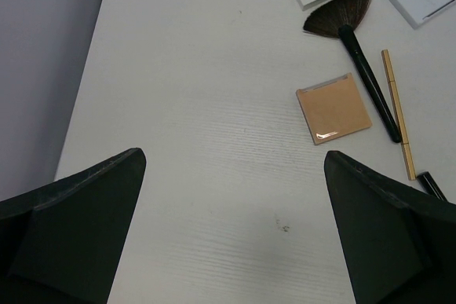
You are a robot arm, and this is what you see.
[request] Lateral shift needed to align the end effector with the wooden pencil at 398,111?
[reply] right 176 millimetres
